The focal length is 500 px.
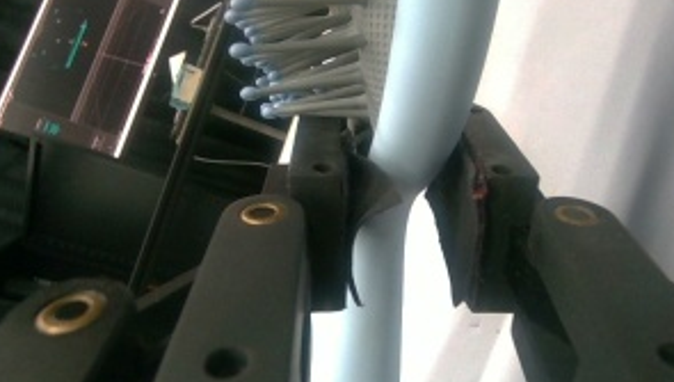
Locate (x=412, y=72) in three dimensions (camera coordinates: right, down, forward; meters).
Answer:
(0.013, -0.020, 0.083)

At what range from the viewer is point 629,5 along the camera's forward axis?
0.130 metres

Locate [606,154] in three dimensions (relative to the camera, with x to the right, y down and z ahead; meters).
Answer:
(0.069, -0.009, 0.123)

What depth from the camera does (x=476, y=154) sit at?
87mm

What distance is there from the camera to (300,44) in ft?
0.335

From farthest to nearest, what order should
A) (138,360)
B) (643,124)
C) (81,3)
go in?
(81,3) → (643,124) → (138,360)

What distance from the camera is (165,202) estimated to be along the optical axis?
3.660 feet

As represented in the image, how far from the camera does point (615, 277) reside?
0.203 feet

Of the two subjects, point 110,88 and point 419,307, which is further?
point 110,88

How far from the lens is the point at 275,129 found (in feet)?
5.573

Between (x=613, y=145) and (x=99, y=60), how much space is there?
164.7 centimetres

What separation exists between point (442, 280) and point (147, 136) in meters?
1.824

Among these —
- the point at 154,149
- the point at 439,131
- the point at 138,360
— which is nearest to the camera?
the point at 138,360

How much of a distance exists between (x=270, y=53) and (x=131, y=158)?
1606 mm

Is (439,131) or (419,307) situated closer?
(439,131)

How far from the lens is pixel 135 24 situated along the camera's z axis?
5.083ft

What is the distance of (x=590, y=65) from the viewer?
0.449 feet

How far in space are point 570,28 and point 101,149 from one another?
1576 mm

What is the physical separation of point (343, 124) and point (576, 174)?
6.8 centimetres

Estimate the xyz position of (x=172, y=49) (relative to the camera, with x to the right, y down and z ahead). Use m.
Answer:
(-0.528, -0.458, 1.615)

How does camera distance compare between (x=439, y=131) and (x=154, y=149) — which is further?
(x=154, y=149)

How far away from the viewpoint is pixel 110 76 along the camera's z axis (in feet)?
5.023

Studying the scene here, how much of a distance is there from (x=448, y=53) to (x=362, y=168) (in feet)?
0.096
